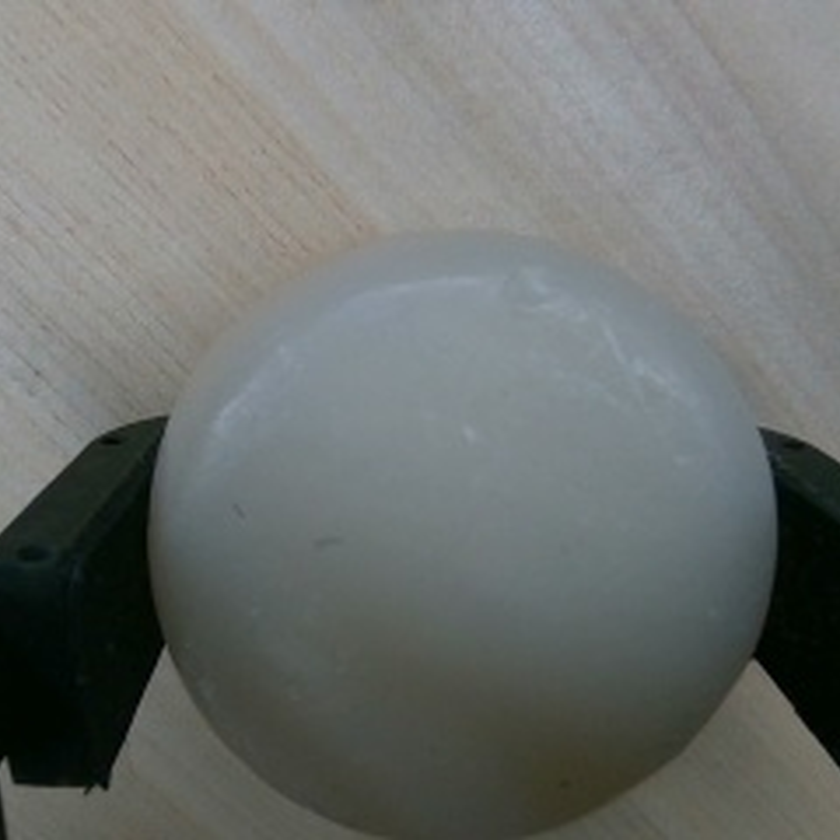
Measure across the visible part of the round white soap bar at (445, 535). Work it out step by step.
Physical size ~ 5.8 cm
Endpoints: (152, 535), (775, 535)
Apparent size = 775 - 152 = 623 px
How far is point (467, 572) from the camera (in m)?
0.064
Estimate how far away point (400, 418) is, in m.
0.062
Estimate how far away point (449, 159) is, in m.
0.102
